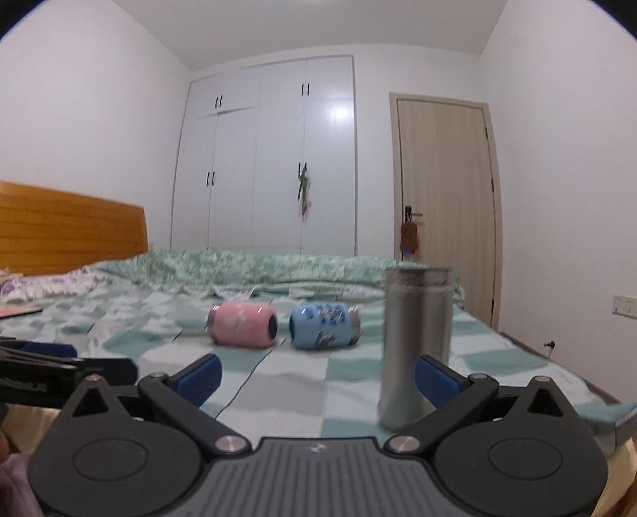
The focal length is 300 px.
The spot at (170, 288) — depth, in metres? 1.141 m
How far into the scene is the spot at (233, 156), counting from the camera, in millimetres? 2387 mm
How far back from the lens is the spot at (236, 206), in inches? 95.1 in
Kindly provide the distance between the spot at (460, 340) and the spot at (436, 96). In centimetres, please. 252.5 cm
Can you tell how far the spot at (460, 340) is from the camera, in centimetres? 47.9 cm
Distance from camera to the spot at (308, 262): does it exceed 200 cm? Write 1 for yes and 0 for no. 0
